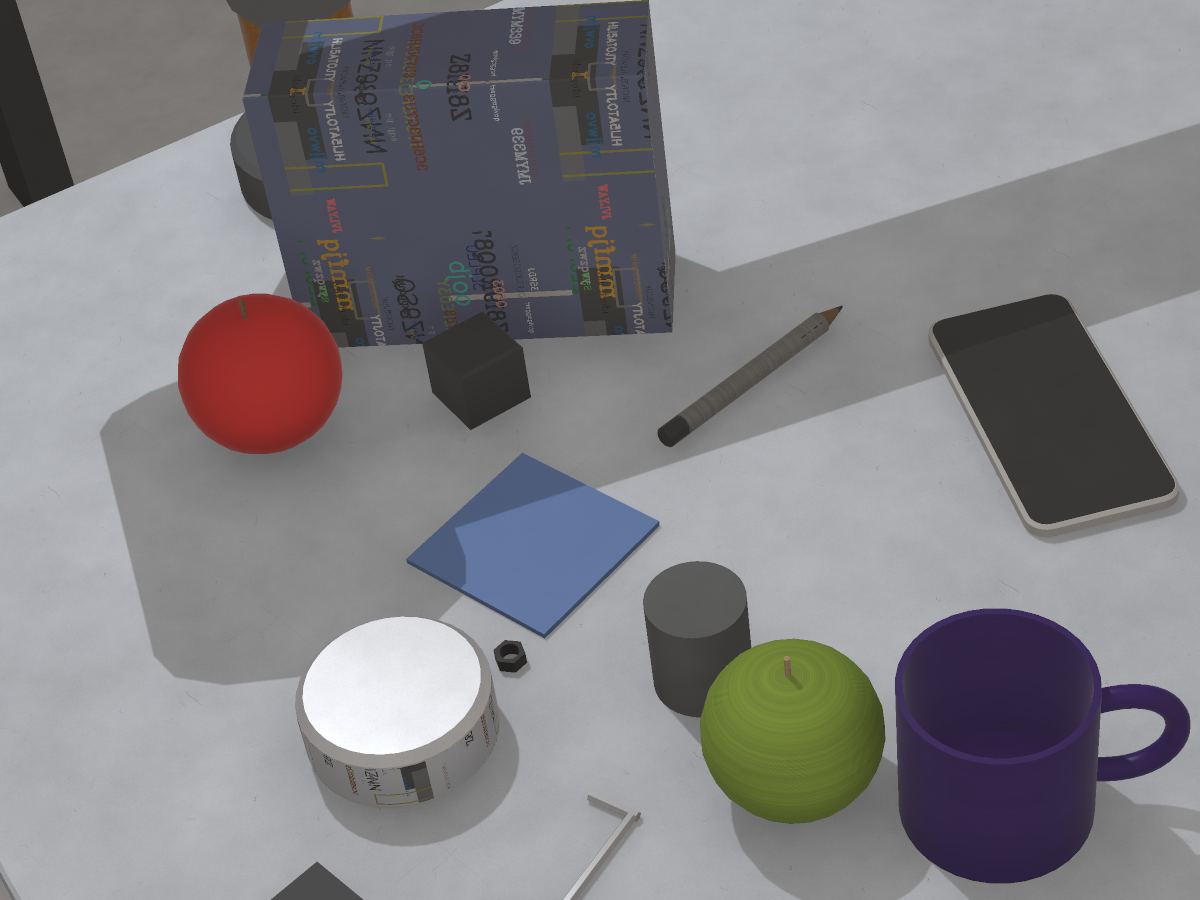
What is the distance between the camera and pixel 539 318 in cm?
124.6

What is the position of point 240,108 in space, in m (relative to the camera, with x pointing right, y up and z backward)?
(-0.420, 0.399, -2.875)

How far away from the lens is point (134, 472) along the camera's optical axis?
121.6 centimetres

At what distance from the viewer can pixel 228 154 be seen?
1.398m

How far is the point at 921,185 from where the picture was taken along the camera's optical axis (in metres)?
1.314

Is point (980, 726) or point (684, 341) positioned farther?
point (684, 341)

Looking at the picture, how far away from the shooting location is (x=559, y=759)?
3.469 feet

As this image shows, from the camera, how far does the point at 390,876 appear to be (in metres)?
1.022

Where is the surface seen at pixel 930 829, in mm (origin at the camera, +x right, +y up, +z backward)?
(132, -152, -984)

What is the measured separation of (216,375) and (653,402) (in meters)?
0.214

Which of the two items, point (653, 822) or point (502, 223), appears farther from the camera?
point (502, 223)

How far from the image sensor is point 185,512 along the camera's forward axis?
1.191 metres

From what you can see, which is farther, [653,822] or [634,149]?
[634,149]

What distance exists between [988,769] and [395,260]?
43.6cm

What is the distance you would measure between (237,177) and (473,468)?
0.941 ft

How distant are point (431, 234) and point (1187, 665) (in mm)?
419

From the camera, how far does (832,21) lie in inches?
56.34
